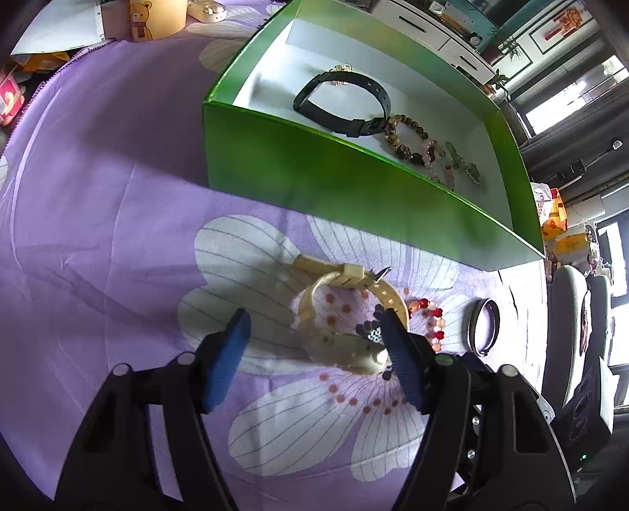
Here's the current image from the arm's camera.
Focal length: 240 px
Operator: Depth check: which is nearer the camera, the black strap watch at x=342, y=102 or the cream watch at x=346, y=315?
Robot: the cream watch
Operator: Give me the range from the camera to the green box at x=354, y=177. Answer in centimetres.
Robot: about 10.7 cm
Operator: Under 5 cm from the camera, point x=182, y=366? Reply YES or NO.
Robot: NO
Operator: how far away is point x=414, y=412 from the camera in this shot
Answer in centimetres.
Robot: about 15.0 cm
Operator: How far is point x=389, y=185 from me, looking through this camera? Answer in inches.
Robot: about 4.3 in
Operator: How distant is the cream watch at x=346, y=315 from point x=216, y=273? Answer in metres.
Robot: about 0.084 m
